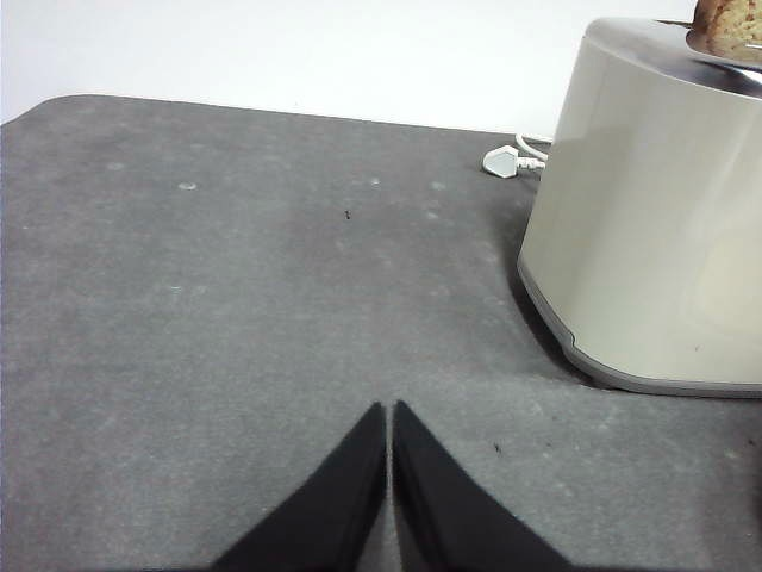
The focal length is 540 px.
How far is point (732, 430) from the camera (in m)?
0.307
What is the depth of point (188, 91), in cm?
67.8
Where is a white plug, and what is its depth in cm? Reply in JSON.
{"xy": [501, 161], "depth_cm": 60.0}
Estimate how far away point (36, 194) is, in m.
0.438
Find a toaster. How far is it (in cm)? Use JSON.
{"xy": [641, 255], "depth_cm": 26.8}
